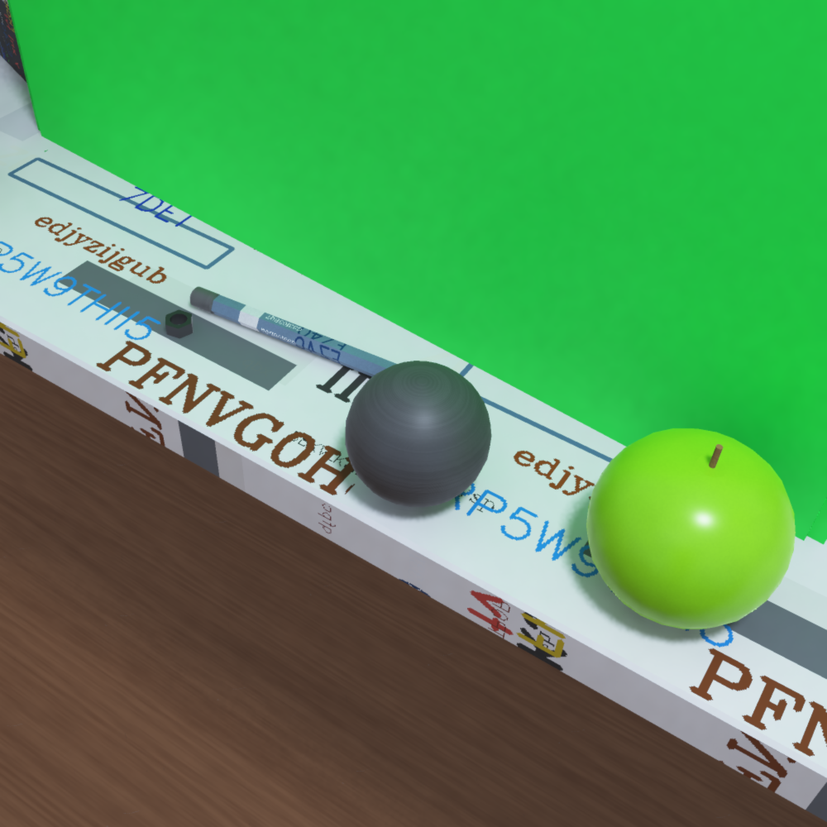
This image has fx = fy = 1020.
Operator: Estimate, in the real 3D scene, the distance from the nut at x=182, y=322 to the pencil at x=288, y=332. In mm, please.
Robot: 57mm
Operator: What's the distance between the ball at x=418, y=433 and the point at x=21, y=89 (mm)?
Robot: 439mm
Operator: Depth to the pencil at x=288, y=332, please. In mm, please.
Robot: 503mm
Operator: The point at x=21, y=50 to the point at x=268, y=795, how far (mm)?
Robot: 731mm
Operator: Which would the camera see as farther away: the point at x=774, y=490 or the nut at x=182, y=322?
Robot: the nut at x=182, y=322
